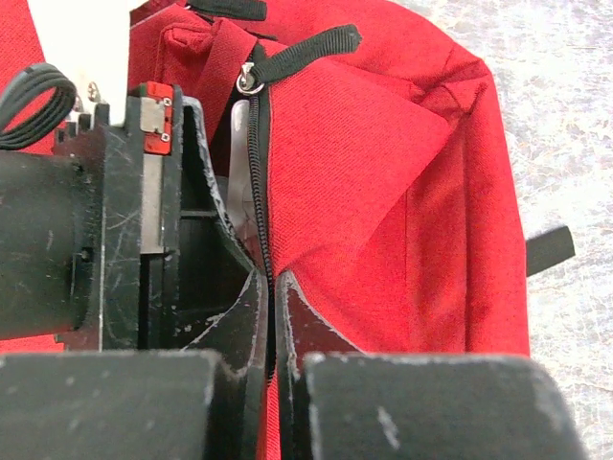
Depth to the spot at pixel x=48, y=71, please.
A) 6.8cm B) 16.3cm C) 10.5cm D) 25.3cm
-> C) 10.5cm
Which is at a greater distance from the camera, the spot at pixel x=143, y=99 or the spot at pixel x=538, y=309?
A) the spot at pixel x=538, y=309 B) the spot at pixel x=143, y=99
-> A) the spot at pixel x=538, y=309
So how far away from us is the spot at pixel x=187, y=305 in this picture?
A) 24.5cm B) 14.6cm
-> B) 14.6cm
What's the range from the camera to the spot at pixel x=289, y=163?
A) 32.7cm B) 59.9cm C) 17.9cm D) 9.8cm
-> C) 17.9cm
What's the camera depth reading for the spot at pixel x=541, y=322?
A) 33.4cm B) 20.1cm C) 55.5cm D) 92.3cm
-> A) 33.4cm
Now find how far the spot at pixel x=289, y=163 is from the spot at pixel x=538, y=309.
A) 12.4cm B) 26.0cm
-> B) 26.0cm
